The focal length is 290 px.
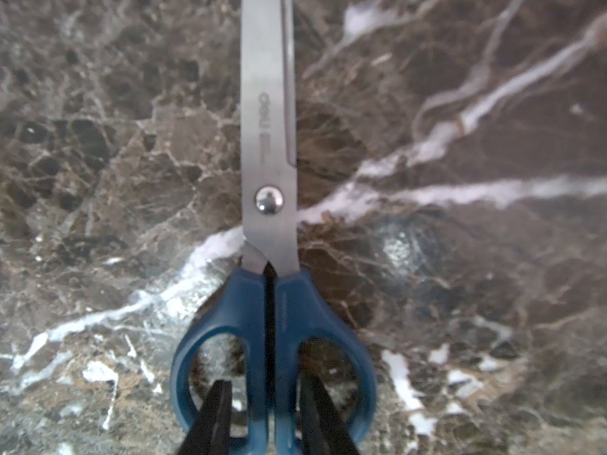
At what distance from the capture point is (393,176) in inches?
3.21

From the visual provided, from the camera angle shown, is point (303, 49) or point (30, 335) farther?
point (30, 335)

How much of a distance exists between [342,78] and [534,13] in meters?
0.042

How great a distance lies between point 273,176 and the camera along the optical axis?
0.074 m

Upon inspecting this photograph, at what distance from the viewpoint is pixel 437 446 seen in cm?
11.3

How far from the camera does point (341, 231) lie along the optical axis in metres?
0.085

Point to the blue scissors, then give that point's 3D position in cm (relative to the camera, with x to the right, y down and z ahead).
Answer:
(268, 163), at (-1.0, -1.5, 7.3)

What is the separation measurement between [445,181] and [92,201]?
0.101 metres

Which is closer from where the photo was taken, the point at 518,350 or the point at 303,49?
the point at 303,49

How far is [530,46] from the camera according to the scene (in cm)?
7.4

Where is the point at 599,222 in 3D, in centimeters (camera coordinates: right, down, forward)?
(7.6, -0.1, 8.9)

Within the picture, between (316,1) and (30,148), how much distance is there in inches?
3.40

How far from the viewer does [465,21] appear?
7.2 cm

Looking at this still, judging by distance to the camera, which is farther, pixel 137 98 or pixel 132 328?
pixel 132 328

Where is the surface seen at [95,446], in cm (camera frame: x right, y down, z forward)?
(-9.1, 8.9, 11.1)

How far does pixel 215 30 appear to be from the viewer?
0.223 feet

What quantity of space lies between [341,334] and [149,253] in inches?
2.47

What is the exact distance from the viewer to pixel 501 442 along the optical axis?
11.3 centimetres
